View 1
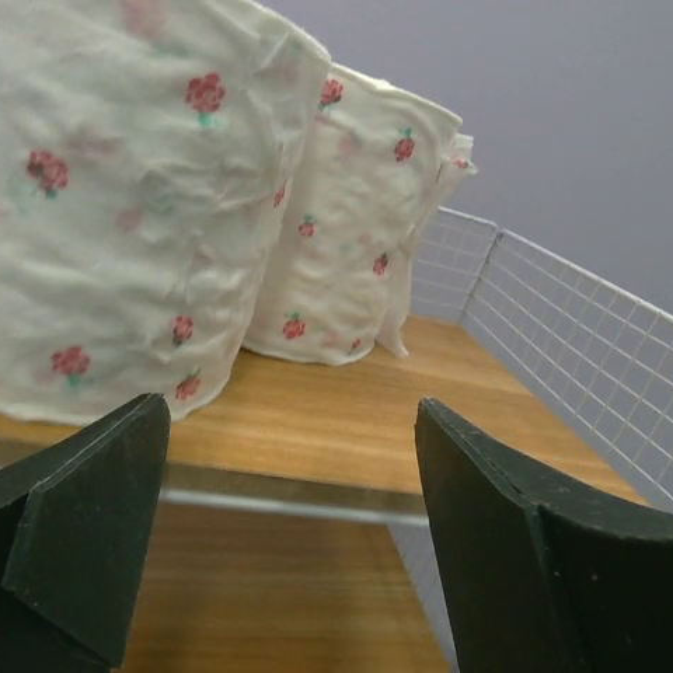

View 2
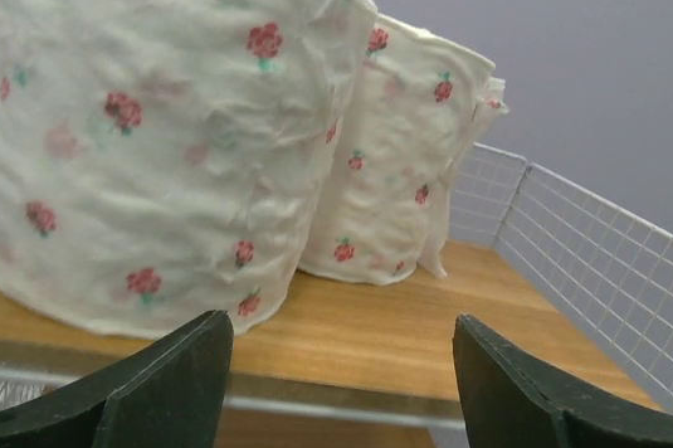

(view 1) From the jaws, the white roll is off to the left as seen in the photo.
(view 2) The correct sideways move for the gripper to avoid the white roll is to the right.
